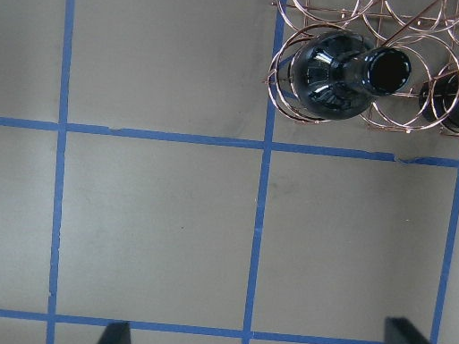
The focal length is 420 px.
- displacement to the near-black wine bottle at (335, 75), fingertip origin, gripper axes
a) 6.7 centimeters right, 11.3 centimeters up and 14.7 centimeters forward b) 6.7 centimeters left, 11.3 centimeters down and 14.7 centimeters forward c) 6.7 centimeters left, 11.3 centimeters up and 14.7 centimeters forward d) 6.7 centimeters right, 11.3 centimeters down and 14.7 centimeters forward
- a)
